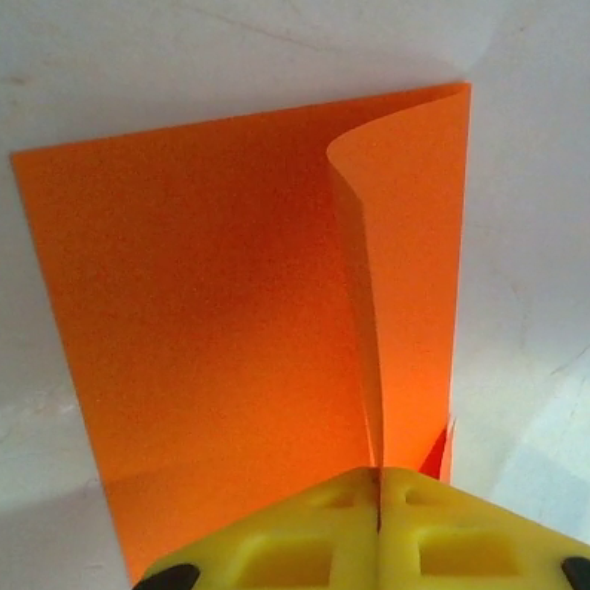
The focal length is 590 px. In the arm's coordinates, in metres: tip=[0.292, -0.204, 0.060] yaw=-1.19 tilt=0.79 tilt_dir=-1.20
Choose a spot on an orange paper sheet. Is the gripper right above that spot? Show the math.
Orange paper sheet: pixel (248, 271)
Spot straight below the gripper: (234, 388)
Gap right in the image ≈ 0.006 m
Gap up in the image ≈ 0.026 m
Image right, in the arm's axes = (cos(yaw), sin(yaw)) = (cos(-1.19), sin(-1.19)) = (0.372, -0.928)
Image up, in the arm's axes = (-sin(yaw), cos(yaw)) = (0.928, 0.372)
Move = gap right × image right + gap up × image up = 0.006 × (0.372, -0.928) + 0.026 × (0.928, 0.372) = (0.026, 0.004) m
Goal = tip + move = (0.292, -0.204) + (0.026, 0.004) = (0.318, -0.200) m
Length of the move = √(0.026² + 0.004²) = 0.026 m
Lined up (within 0.02 m)? 0.026 ≥ 0.02, so no
